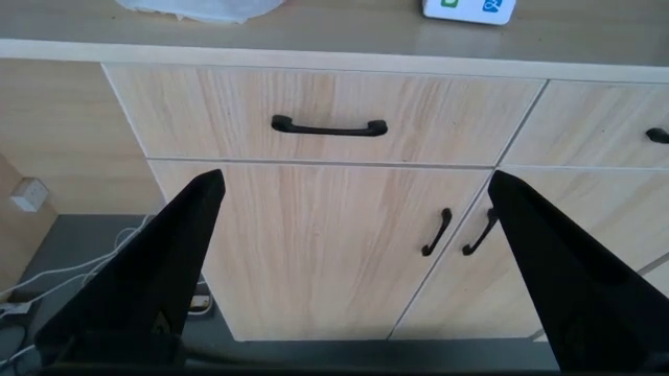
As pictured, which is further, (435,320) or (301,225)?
(435,320)

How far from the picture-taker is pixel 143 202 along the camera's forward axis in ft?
3.941

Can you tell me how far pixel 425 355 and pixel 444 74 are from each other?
0.902 metres

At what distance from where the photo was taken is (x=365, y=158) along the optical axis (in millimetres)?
440

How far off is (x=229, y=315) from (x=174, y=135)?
1.843ft

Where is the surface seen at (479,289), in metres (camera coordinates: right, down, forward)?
(0.305, 0.206, 0.765)

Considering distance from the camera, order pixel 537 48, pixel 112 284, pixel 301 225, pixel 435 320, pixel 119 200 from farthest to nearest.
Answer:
pixel 119 200 > pixel 435 320 > pixel 301 225 > pixel 537 48 > pixel 112 284

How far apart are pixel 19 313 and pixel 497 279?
4.366 feet

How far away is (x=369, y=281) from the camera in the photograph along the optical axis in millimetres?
710

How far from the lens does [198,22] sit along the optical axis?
0.345 m

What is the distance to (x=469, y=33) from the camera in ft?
1.224

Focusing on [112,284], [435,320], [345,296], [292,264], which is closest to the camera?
[112,284]

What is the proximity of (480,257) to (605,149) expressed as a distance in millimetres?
276

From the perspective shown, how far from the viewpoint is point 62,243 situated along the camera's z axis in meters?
1.166

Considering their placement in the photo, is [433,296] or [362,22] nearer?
[362,22]

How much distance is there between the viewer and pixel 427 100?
376 millimetres

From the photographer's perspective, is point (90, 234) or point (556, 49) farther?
point (90, 234)

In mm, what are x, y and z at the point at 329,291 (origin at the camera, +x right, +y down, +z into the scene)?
(-19, 205, 745)

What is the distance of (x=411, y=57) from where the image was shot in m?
0.335

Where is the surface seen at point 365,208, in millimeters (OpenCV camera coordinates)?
(39, 19, 519)

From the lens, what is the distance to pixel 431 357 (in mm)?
1020

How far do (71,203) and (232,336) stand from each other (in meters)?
0.737

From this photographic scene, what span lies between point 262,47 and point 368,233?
338mm
